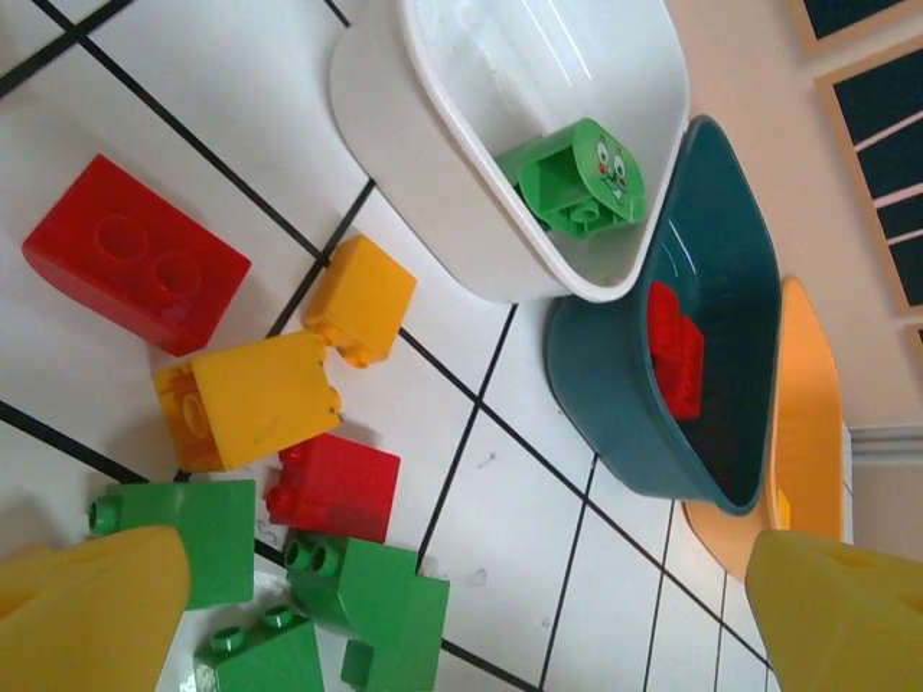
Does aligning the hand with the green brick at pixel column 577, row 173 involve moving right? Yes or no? yes
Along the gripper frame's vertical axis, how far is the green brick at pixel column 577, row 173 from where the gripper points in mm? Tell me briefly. 31 mm up relative to the gripper axis.
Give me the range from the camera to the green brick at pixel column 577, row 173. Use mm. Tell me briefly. 247 mm from the camera.
